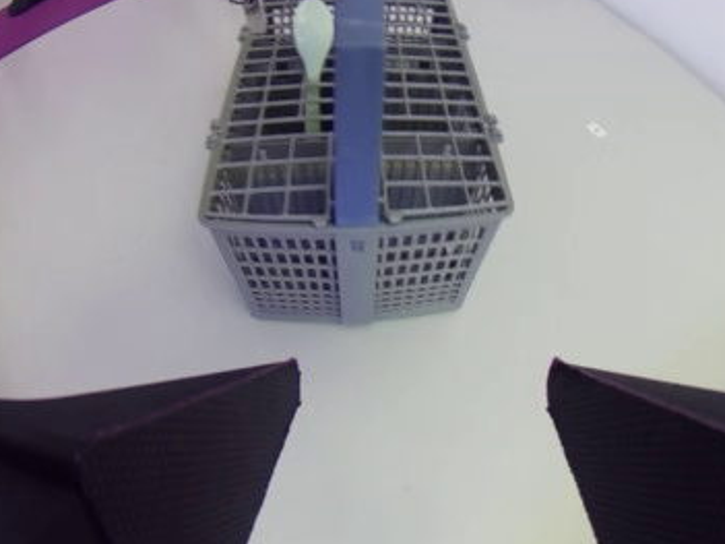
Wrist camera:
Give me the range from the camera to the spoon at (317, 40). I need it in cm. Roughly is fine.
24cm
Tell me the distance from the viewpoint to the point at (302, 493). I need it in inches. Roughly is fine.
10in
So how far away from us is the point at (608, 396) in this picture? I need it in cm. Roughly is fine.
7cm
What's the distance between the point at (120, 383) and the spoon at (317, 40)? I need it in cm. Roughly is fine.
25cm
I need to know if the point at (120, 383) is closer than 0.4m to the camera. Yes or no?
Yes
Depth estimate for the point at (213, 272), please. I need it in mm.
331mm
